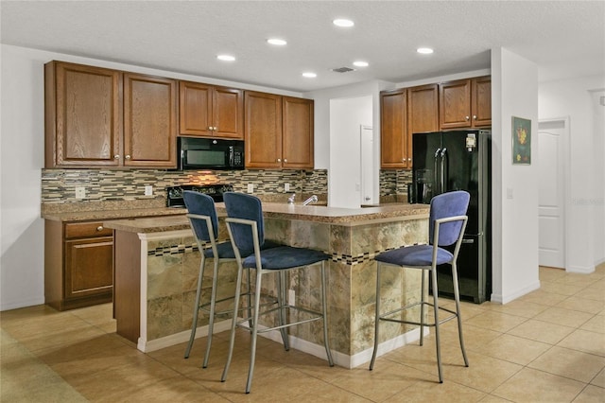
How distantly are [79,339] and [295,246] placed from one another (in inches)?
70.3

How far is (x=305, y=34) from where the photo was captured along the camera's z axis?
401cm

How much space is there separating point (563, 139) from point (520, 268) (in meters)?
2.29

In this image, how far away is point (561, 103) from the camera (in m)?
6.13

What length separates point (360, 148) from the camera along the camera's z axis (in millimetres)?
7086

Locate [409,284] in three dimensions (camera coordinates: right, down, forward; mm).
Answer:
(776, 598, 3484)

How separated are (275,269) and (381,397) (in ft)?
2.96

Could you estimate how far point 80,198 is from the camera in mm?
4832

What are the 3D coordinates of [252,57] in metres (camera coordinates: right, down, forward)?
(-0.49, -1.43, 4.78)

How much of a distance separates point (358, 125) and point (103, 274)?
4124mm

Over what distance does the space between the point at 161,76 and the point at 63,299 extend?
2.47m

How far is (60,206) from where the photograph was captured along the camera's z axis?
4.70 m

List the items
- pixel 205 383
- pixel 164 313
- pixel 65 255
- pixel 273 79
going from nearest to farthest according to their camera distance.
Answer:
pixel 205 383, pixel 164 313, pixel 65 255, pixel 273 79

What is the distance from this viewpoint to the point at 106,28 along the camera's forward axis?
3844 millimetres

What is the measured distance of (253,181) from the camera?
640 centimetres

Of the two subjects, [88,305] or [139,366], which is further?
[88,305]

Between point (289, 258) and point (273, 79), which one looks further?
point (273, 79)

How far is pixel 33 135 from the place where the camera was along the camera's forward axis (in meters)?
4.54

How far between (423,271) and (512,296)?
1971 mm

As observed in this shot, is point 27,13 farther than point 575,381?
Yes

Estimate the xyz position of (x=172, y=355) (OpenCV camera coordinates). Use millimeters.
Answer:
(-873, 1031, 3234)

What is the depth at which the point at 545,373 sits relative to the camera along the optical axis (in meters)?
2.93

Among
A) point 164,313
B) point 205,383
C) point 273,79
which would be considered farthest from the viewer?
point 273,79
